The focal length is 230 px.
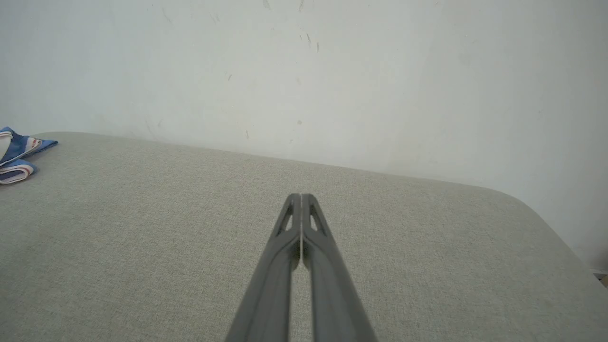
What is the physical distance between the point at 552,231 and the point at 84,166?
760mm

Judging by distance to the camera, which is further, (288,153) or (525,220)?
(288,153)

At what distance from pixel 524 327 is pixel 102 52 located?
84.7 cm

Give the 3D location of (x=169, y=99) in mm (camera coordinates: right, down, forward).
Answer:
(-316, -207, 541)

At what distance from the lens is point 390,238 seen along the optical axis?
0.297m

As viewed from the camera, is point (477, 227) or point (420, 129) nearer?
point (477, 227)

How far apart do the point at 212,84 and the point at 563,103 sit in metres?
0.689

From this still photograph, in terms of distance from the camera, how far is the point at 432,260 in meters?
0.276

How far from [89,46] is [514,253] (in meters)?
0.880

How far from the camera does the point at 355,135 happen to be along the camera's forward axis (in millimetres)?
513

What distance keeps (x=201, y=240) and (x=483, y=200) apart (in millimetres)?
446

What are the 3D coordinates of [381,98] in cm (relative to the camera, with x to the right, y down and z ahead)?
(15.1, -17.8, 46.3)

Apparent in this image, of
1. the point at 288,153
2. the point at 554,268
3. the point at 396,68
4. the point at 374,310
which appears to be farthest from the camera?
the point at 288,153

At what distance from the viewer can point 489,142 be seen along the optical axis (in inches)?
18.62

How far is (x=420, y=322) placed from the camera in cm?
21.5

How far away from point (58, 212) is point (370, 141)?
1.741ft

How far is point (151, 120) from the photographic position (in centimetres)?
58.1

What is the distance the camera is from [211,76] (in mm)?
495

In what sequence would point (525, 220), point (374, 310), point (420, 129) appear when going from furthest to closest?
point (420, 129), point (525, 220), point (374, 310)

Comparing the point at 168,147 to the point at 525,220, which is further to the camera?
the point at 168,147

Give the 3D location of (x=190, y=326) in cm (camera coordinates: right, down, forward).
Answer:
(-9.8, 11.8, 19.7)

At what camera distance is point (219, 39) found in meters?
0.451

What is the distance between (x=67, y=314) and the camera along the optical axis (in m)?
0.194
